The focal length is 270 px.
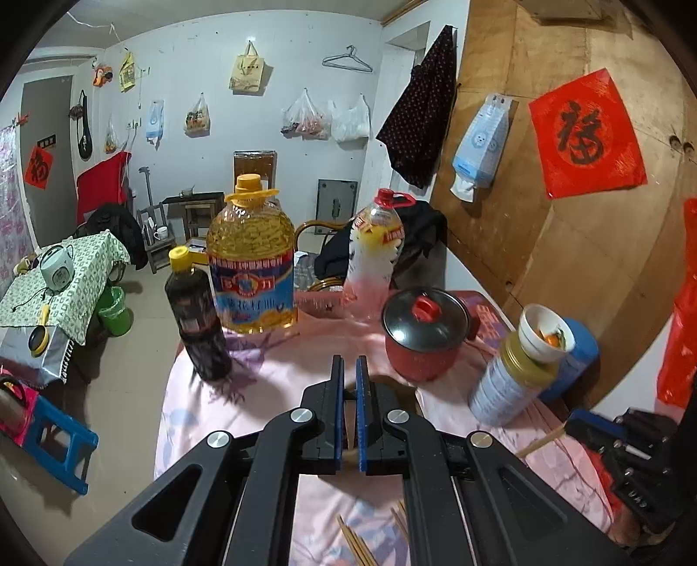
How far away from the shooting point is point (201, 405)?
16.06 inches

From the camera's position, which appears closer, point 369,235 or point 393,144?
point 369,235

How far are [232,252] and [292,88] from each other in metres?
2.073

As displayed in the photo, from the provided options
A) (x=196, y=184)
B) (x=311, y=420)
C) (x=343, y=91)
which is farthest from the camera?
(x=196, y=184)

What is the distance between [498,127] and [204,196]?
2249 millimetres

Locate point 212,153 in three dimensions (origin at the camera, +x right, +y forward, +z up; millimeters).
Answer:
(-1199, 1868, 1240)

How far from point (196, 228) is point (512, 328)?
2.464 meters

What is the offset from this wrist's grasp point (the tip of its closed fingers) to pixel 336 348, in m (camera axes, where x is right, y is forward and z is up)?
(-0.028, 0.430, -0.075)

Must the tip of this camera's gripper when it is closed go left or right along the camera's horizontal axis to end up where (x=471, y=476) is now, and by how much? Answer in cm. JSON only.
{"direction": "right", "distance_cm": 3.5}

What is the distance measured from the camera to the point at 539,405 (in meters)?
0.473

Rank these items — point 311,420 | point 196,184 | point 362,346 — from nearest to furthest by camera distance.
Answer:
point 311,420 < point 362,346 < point 196,184

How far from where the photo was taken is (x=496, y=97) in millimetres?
619

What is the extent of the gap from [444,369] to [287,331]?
330 millimetres

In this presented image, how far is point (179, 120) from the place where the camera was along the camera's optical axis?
1.568 m

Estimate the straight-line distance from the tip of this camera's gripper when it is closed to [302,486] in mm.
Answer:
339

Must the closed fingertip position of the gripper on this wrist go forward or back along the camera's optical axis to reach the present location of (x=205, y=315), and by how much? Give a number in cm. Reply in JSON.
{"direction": "forward", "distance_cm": 24.3}

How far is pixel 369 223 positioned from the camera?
0.475m

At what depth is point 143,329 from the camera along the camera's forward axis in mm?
1352

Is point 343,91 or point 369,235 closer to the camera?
point 369,235

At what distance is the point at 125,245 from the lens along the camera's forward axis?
157.1 centimetres

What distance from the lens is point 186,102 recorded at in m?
1.486

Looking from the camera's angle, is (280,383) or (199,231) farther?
(199,231)

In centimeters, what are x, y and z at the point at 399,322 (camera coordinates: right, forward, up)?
(8.9, 48.0, -4.9)

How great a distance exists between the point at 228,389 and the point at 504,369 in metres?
0.504

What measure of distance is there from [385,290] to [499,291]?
48.1 cm

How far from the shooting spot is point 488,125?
2.200 ft

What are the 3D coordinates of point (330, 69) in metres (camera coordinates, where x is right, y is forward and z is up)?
(-0.163, 1.611, 1.858)
